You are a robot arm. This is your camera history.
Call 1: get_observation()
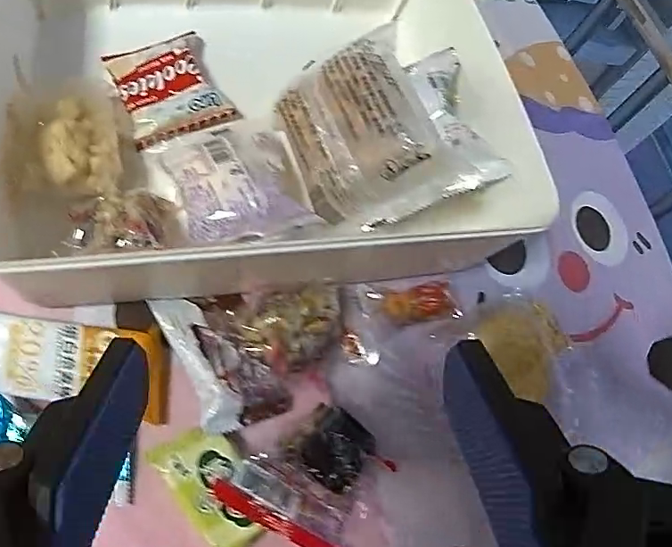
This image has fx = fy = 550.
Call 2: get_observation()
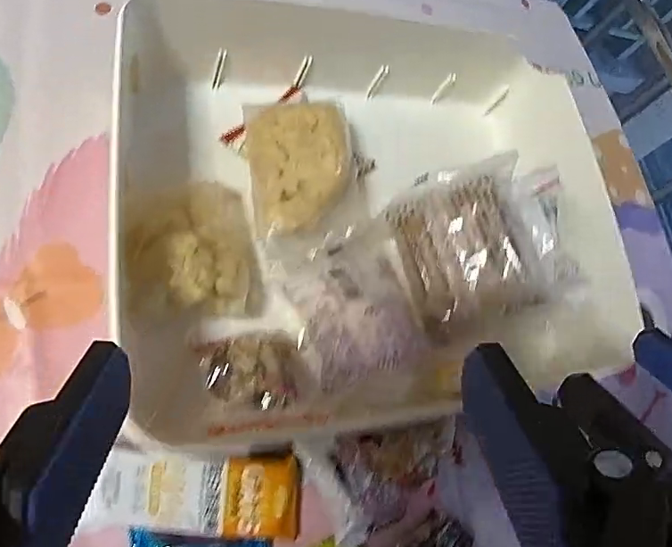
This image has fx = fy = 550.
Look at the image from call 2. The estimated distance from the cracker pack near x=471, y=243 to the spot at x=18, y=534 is 11.5 inches.
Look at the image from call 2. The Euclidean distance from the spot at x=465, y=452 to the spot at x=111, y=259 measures 10.1 inches.
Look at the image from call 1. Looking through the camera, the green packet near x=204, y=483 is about 10.2 inches away.
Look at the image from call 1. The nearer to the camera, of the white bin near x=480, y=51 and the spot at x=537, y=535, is the spot at x=537, y=535.
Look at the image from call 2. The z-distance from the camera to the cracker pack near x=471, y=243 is 12.6 inches.
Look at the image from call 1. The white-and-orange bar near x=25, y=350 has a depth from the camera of 9.9 inches.
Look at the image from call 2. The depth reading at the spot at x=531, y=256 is 12.7 inches.
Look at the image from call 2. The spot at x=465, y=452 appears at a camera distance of 13.8 inches.
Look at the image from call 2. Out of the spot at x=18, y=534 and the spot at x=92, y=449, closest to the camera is the spot at x=18, y=534.
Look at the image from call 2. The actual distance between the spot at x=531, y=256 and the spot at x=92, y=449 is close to 11.3 inches.
